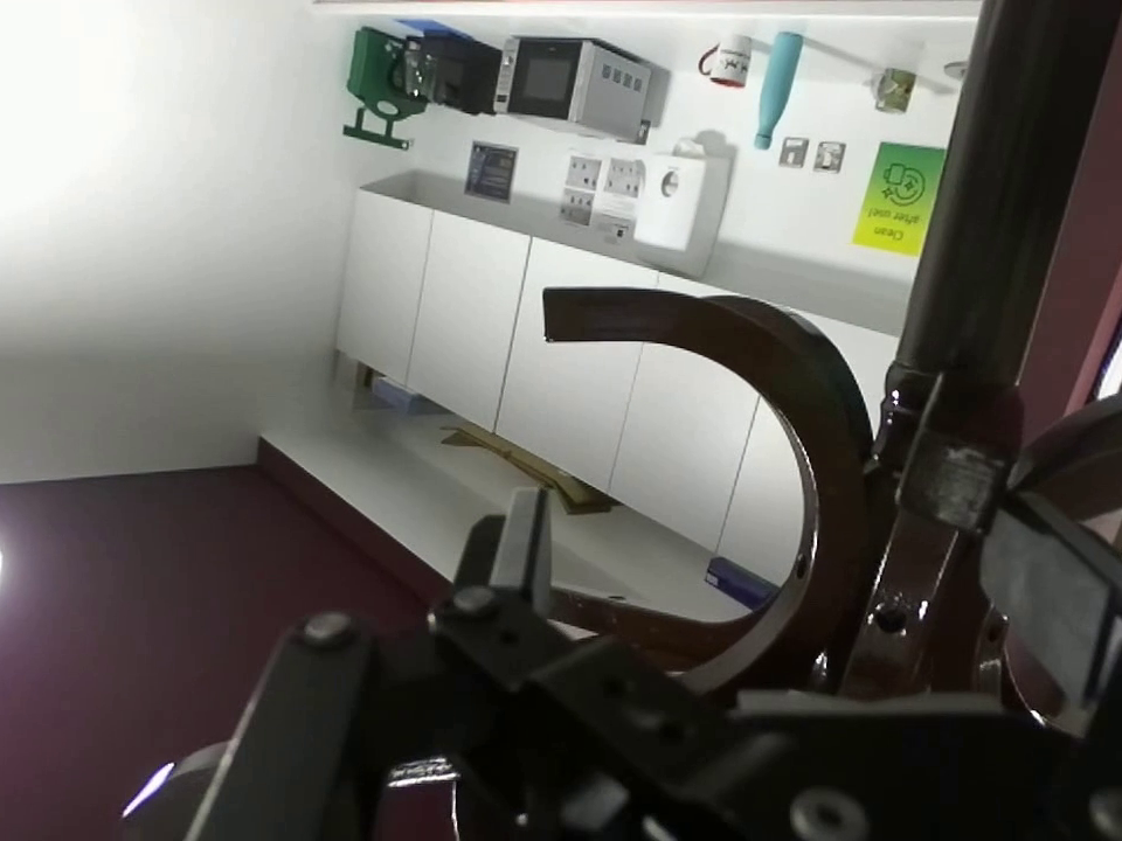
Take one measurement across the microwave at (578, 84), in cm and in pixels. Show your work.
Actual span: about 51.1 cm
Edge pixels: (499, 71), (646, 96)
Apparent span = sqrt((646 - 499)^2 + (96 - 71)^2) = 149 px
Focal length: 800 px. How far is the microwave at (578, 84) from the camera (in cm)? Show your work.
Distance = focal length * actual span / apparent span = 800 * 51.1 / 149 = 274.4 cm
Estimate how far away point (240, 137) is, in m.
3.10
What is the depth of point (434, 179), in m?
3.58
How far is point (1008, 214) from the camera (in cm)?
24.6
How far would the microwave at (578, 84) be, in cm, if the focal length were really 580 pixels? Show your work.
Distance = focal length * actual span / apparent span = 580 * 51.1 / 149 = 198.9 cm
